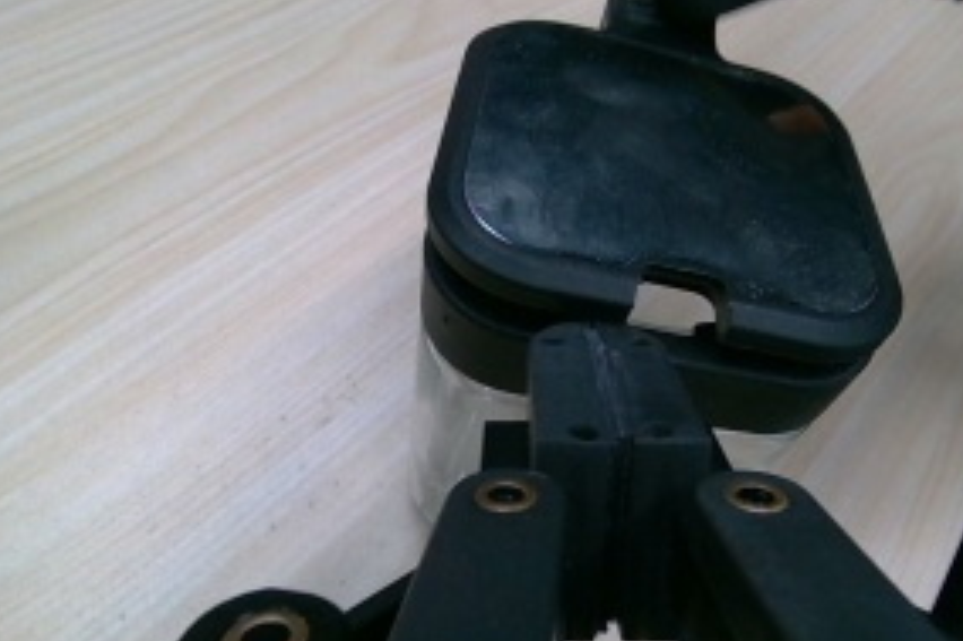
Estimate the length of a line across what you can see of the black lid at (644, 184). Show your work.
Actual span: about 7.6 cm
Edges: (441, 146), (881, 229)
Span in the image = sqrt((881 - 441)^2 + (229 - 146)^2) = 448 px
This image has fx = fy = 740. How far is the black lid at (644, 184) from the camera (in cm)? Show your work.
Depth = focal length * actual span / span in the image = 740 * 7.6 / 448 = 12.6 cm
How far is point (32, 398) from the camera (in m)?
0.175
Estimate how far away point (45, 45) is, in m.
0.243
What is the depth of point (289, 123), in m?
0.243
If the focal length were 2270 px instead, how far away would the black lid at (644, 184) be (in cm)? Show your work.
Depth = focal length * actual span / span in the image = 2270 * 7.6 / 448 = 38.5 cm
